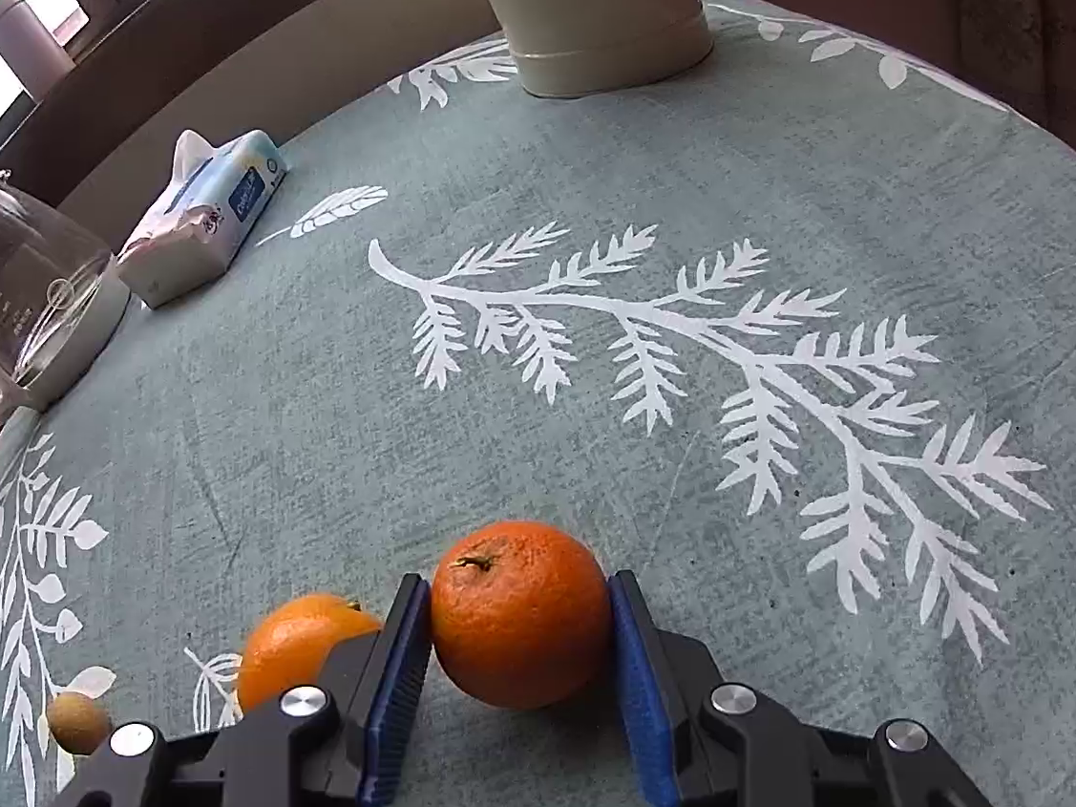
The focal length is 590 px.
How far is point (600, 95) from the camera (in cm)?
27.6
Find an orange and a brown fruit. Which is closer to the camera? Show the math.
Orange: at (520, 595), depth ≈ 10.5 cm
Brown fruit: at (80, 725), depth ≈ 15.2 cm
Comparison: 10.5 < 15.2
Closer to the camera: orange
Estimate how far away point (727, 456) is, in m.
0.139
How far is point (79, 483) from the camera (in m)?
0.269
